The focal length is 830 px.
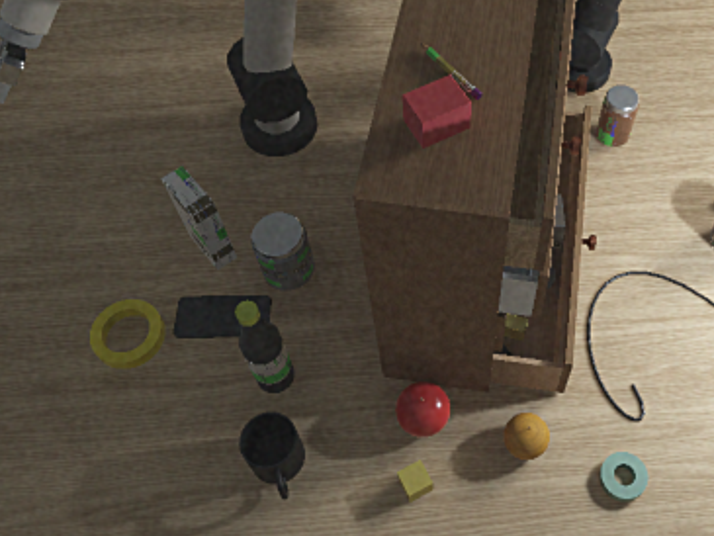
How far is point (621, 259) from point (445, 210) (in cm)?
63.4

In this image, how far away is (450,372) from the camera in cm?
126.6

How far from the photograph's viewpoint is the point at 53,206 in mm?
1557

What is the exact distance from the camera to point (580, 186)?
4.369 ft

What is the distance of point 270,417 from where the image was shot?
4.107 ft

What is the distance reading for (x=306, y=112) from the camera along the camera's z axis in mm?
1570

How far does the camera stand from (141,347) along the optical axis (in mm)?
1376

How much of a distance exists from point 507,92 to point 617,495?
619 mm

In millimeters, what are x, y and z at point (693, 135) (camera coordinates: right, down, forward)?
(635, -249, 1510)

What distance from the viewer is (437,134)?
0.909 metres

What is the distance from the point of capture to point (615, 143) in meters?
1.498

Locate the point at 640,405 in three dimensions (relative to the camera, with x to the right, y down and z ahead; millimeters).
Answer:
(439, 214, 1266)

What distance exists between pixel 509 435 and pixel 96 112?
100.6cm

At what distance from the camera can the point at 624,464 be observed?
1.214m

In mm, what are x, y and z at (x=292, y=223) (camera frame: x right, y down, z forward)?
(-102, -71, 1352)
